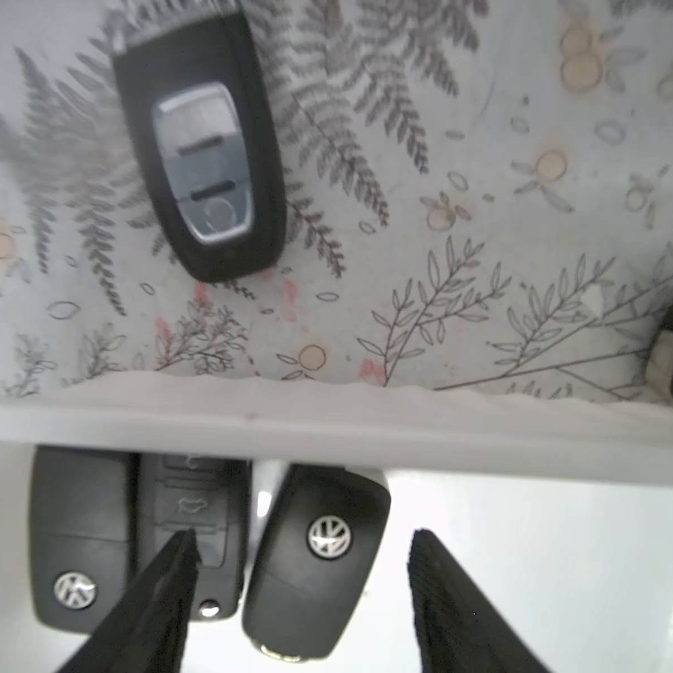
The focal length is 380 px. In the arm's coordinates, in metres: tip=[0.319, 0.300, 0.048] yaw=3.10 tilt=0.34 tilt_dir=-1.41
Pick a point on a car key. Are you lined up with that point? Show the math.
Car key: at (318, 559)
Spot straight below the gripper: (307, 517)
Offset right in the picture ≈ 0.004 m
Offset up in the picture ≈ -0.013 m
Picture right, in the arm's axes = (cos(yaw), sin(yaw)) = (cos(3.10), sin(3.10)) = (-0.999, 0.042)
Picture up, in the arm's axes = (-sin(yaw), cos(yaw)) = (-0.042, -0.999)
Move = offset right · picture right + offset up · picture up = 0.004 · (-0.999, 0.042) + (-0.013) · (-0.042, -0.999) = (-0.003, 0.013) m
New position = tip + move = (0.319, 0.300) + (-0.003, 0.013) = (0.316, 0.313) m
Distance to move = √((-0.003)² + 0.013²) = 0.013 m
Lined up (within 0.02 m)? 0.013 < 0.02, so yes
